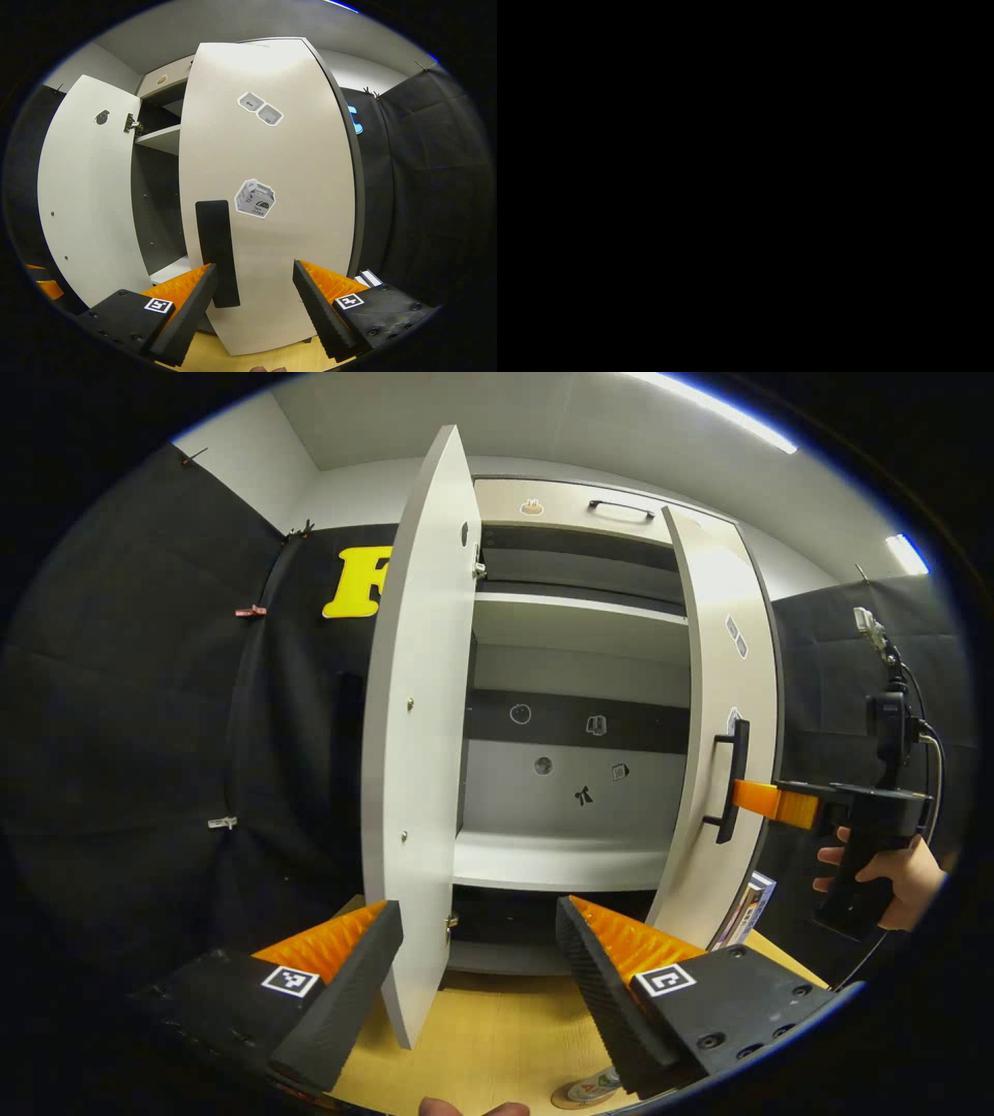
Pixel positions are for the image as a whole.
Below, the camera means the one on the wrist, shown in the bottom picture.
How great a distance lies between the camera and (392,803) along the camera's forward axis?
19.0cm

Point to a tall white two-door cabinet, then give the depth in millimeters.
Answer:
(583,681), 717 millimeters

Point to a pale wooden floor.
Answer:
[491,1033]

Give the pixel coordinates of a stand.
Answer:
(889, 713)

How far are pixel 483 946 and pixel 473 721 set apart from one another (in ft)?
1.73

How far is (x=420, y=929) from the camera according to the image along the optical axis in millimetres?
264

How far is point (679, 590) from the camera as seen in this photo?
58.5cm

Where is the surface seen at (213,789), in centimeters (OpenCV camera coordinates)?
(-80.0, 14.7, 67.7)

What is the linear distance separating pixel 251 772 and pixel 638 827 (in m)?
1.09

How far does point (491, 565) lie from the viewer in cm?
59.6

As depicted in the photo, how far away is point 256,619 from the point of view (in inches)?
30.15

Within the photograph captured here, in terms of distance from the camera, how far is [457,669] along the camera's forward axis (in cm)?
35.5

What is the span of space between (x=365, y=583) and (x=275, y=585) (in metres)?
0.32

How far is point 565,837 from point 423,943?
452 mm

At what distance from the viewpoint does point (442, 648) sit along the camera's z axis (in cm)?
28.1

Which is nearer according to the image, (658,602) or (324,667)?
(658,602)

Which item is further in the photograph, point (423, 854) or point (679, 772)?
point (679, 772)

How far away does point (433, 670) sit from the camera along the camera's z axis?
0.26m

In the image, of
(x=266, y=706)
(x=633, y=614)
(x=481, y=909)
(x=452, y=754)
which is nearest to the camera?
(x=452, y=754)

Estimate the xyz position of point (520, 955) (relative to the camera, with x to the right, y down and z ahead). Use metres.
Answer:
(0.048, 0.432, 0.483)
